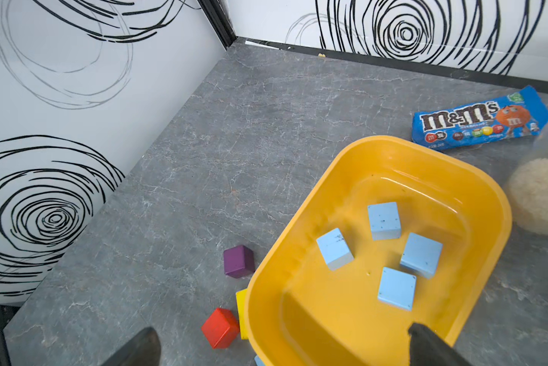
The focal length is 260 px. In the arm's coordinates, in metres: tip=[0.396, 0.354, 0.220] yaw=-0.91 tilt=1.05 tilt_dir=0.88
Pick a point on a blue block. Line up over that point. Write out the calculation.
Blue block: at (396, 289)
Spot straight below the gripper: (353, 351)
Offset right in the picture ≈ 0.050 m
Offset up in the picture ≈ 0.046 m
Picture right, in the arm's axes = (cos(yaw), sin(yaw)) = (cos(-0.91), sin(-0.91)) = (0.614, -0.790)
Picture up, in the arm's axes = (-sin(yaw), cos(yaw)) = (0.790, 0.614)
Move = offset right * picture right + offset up * picture up = 0.050 * (0.614, -0.790) + 0.046 * (0.790, 0.614) = (0.067, -0.011) m
New position = tip + move = (0.396, 0.354) + (0.067, -0.011) = (0.463, 0.343) m
Distance to move = sqrt(0.067^2 + (-0.011)^2) = 0.068 m
Lined up already (within 0.02 m)? 0.068 >= 0.02, so no
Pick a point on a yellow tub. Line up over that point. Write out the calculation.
Yellow tub: at (328, 338)
Spot straight below the gripper: (353, 351)
Offset right in the picture ≈ -0.025 m
Offset up in the picture ≈ 0.010 m
Picture right, in the arm's axes = (cos(yaw), sin(yaw)) = (cos(-0.91), sin(-0.91)) = (0.614, -0.790)
Picture up, in the arm's axes = (-sin(yaw), cos(yaw)) = (0.790, 0.614)
Move = offset right * picture right + offset up * picture up = -0.025 * (0.614, -0.790) + 0.010 * (0.790, 0.614) = (-0.007, 0.026) m
New position = tip + move = (0.396, 0.354) + (-0.007, 0.026) = (0.389, 0.380) m
Distance to move = sqrt((-0.007)^2 + 0.026^2) = 0.027 m
Lined up already (within 0.02 m)? 0.027 >= 0.02, so no
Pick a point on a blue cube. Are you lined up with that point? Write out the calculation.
Blue cube: at (381, 212)
Spot straight below the gripper: (353, 351)
Offset right in the picture ≈ 0.049 m
Offset up in the picture ≈ 0.120 m
Picture right, in the arm's axes = (cos(yaw), sin(yaw)) = (cos(-0.91), sin(-0.91)) = (0.614, -0.790)
Picture up, in the arm's axes = (-sin(yaw), cos(yaw)) = (0.790, 0.614)
Move = offset right * picture right + offset up * picture up = 0.049 * (0.614, -0.790) + 0.120 * (0.790, 0.614) = (0.125, 0.035) m
New position = tip + move = (0.396, 0.354) + (0.125, 0.035) = (0.521, 0.389) m
Distance to move = sqrt(0.125^2 + 0.035^2) = 0.130 m
Lined up (within 0.02 m)? 0.130 >= 0.02, so no
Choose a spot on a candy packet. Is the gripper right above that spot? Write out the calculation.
Candy packet: at (511, 116)
Spot straight below the gripper: (353, 351)
Offset right in the picture ≈ 0.207 m
Offset up in the picture ≈ 0.215 m
Picture right, in the arm's axes = (cos(yaw), sin(yaw)) = (cos(-0.91), sin(-0.91)) = (0.614, -0.790)
Picture up, in the arm's axes = (-sin(yaw), cos(yaw)) = (0.790, 0.614)
Move = offset right * picture right + offset up * picture up = 0.207 * (0.614, -0.790) + 0.215 * (0.790, 0.614) = (0.297, -0.032) m
New position = tip + move = (0.396, 0.354) + (0.297, -0.032) = (0.693, 0.322) m
Distance to move = sqrt(0.297^2 + (-0.032)^2) = 0.299 m
Lined up (within 0.02 m)? 0.299 >= 0.02, so no
